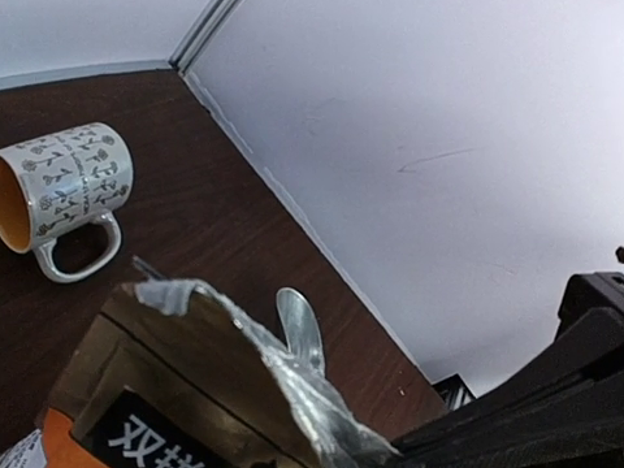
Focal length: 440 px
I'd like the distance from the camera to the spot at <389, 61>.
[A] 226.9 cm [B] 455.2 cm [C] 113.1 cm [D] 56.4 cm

[D]

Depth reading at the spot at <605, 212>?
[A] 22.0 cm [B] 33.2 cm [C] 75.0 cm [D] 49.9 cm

[D]

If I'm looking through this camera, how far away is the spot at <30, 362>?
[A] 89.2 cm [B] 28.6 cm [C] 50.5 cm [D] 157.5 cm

[B]

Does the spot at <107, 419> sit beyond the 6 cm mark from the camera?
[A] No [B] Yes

[B]

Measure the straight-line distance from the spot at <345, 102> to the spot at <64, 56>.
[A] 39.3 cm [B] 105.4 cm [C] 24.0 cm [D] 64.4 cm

[A]

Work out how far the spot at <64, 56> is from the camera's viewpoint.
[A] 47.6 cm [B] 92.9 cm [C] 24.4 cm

[A]

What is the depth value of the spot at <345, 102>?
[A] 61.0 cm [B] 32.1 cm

[A]

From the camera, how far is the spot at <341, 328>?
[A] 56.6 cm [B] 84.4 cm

[A]

